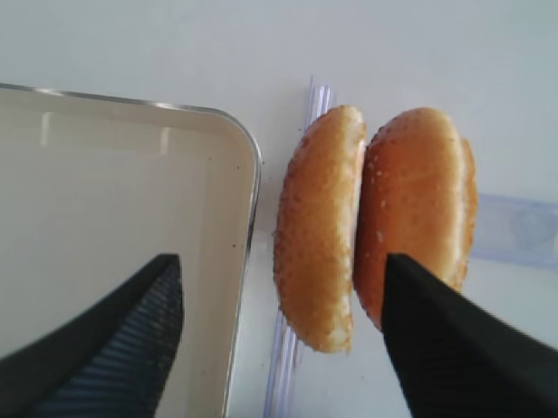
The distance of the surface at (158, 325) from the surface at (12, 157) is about 20.1 centimeters.
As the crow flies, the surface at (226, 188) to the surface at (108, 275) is 8.3 centimeters.
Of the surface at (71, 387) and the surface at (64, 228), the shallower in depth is the surface at (71, 387).
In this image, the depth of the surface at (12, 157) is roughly 25.2 centimeters.
